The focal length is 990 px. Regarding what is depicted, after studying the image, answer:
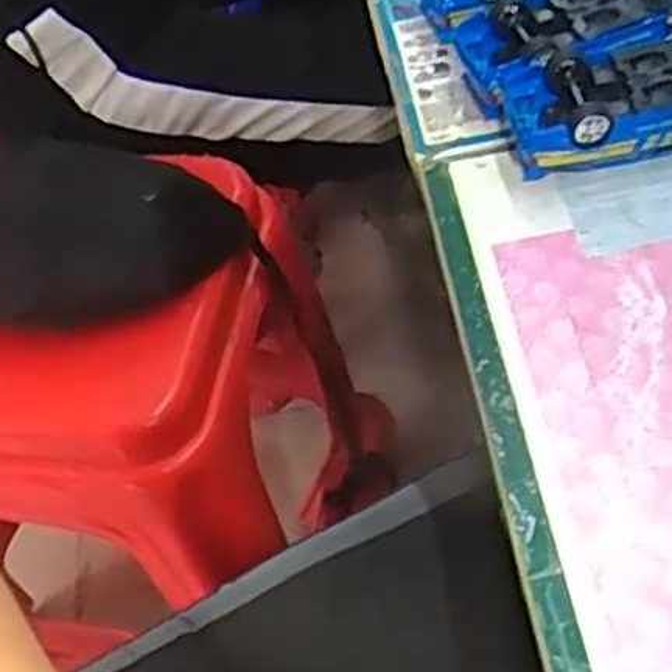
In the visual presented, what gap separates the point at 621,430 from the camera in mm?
400

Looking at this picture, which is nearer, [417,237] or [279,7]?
[279,7]

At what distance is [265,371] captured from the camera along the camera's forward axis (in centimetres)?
117.9

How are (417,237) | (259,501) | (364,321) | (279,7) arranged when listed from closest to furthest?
1. (259,501)
2. (279,7)
3. (417,237)
4. (364,321)

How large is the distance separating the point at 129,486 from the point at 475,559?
0.992 ft

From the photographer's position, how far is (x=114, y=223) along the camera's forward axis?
750 mm

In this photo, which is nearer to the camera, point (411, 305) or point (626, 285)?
point (626, 285)

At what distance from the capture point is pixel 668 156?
0.495 m

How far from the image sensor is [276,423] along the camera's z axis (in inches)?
51.84

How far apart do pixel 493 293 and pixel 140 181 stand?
388 mm

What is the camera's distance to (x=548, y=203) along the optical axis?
0.488m

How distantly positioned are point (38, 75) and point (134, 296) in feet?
0.968

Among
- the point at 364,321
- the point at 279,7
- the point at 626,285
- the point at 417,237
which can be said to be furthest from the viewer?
the point at 364,321

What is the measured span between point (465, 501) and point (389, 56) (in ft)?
0.848

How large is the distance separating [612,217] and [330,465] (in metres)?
0.599

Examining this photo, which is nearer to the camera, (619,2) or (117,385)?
(619,2)

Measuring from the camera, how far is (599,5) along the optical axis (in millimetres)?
519

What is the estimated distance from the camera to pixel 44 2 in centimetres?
85.9

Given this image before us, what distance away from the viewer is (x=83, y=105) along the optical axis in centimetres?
93.2

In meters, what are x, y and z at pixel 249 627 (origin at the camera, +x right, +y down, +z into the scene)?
(-0.043, 0.145, 0.496)

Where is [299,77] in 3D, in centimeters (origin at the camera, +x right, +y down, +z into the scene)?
(-4.1, -29.5, 113.3)

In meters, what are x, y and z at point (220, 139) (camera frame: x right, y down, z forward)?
(-0.113, -0.193, 0.982)

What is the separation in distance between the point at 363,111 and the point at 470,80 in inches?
17.84
